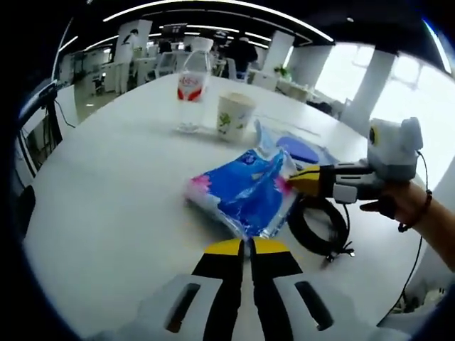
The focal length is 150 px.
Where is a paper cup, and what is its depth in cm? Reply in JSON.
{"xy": [236, 106], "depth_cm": 22.7}
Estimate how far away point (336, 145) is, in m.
0.480
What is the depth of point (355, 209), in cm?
24.3
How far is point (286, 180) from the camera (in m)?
0.208
